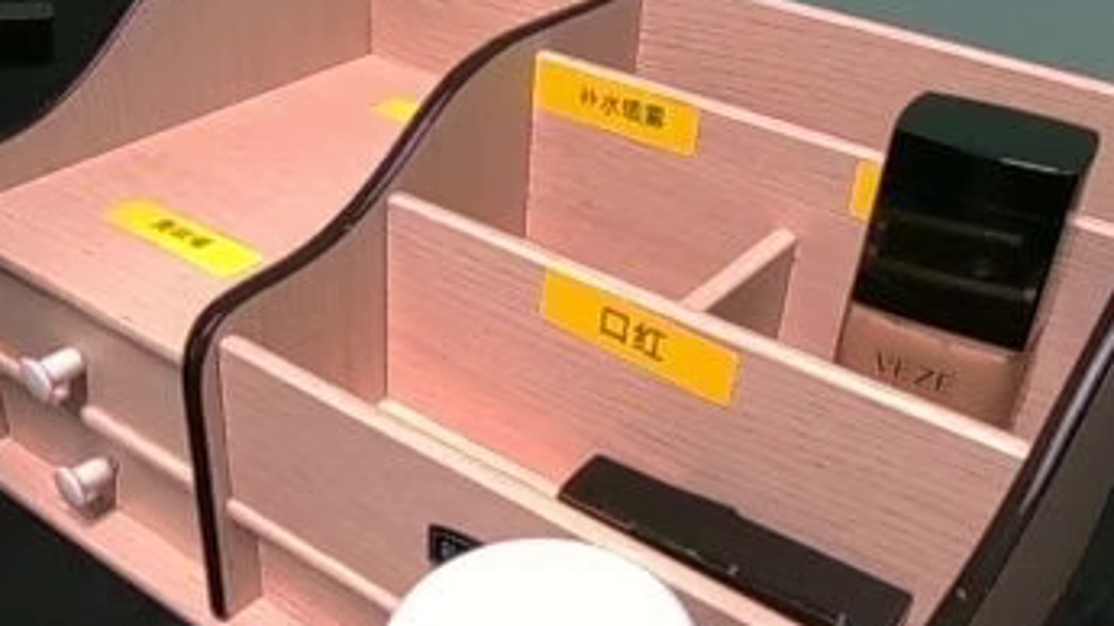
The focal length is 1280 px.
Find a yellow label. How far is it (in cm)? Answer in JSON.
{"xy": [640, 333], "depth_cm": 27.6}
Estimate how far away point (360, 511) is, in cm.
27.6
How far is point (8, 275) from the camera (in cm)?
32.9
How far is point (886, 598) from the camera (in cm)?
25.8
